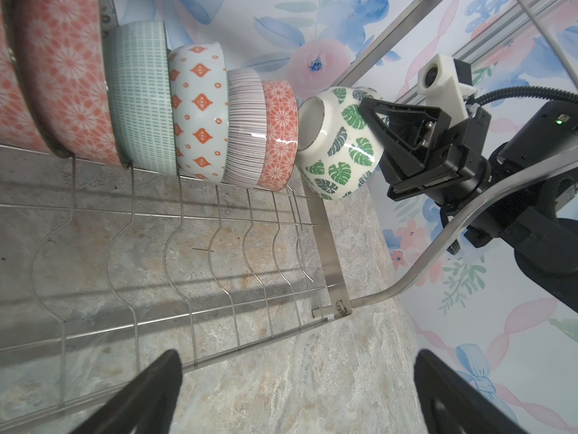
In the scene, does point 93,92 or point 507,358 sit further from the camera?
point 507,358

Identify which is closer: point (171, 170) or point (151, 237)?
point (171, 170)

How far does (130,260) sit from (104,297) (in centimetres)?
3.4

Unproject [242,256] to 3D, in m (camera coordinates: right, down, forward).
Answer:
(-0.056, 0.047, 0.306)

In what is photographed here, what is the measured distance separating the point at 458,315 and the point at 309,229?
0.378 m

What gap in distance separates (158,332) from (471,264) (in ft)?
1.827

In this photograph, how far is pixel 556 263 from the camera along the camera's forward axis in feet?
0.589

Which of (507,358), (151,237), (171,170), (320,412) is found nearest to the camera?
(171,170)

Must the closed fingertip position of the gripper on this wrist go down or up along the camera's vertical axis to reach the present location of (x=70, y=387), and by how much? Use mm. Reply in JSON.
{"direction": "down", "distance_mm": 62}

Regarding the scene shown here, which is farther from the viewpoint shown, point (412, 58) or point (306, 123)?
point (412, 58)

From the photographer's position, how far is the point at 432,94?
10.33 inches

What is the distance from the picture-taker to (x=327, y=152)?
239 mm

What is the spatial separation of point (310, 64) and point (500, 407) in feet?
2.286

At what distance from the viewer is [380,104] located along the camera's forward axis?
0.749 feet

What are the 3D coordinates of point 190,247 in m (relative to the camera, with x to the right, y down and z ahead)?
(-0.106, 0.031, 0.271)

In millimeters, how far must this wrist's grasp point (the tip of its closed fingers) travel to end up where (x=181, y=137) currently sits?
176

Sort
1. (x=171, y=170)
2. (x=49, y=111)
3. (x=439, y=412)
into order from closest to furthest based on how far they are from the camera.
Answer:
(x=439, y=412), (x=49, y=111), (x=171, y=170)

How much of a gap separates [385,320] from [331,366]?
16.8cm

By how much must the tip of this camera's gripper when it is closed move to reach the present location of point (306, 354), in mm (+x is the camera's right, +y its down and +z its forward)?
(19, 113, 217)

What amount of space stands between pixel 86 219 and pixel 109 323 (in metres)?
0.087

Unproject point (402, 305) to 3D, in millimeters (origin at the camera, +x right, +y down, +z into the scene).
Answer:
(246, 177, 505)

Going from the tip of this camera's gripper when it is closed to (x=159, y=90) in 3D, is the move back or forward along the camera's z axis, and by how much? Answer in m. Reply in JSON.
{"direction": "forward", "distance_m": 0.079}

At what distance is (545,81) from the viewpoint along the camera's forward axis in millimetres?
413

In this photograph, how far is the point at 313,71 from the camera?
465 mm

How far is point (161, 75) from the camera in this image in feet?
0.563

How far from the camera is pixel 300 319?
326 mm

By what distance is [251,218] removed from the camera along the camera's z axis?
1.102 ft
